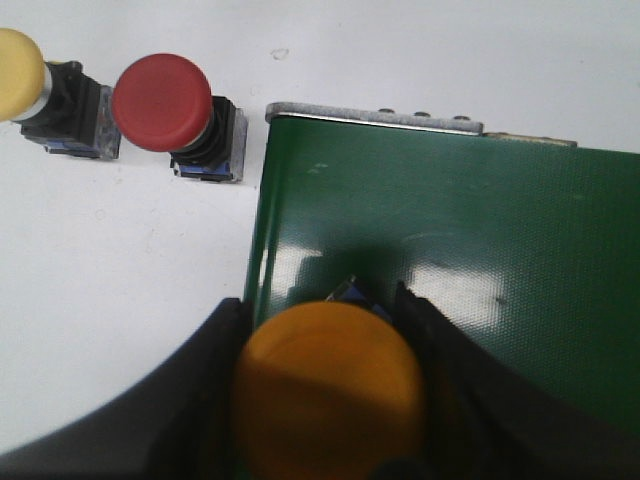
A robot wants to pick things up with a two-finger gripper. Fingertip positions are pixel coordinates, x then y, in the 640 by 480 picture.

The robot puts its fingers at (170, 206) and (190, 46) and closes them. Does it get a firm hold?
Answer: Yes

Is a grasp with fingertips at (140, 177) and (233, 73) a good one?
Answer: Yes

